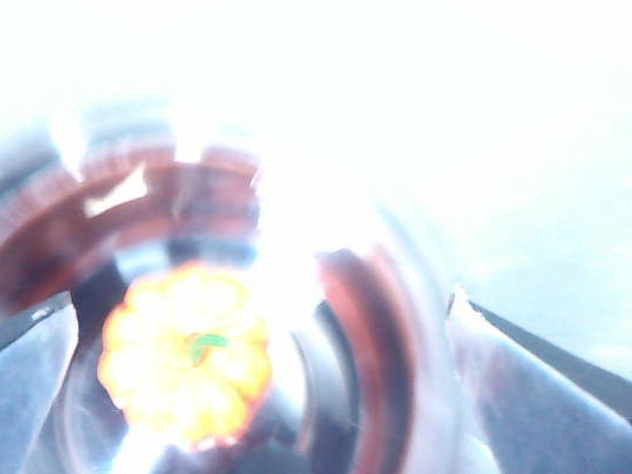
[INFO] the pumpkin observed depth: 24 centimetres.
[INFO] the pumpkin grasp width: 8 centimetres.
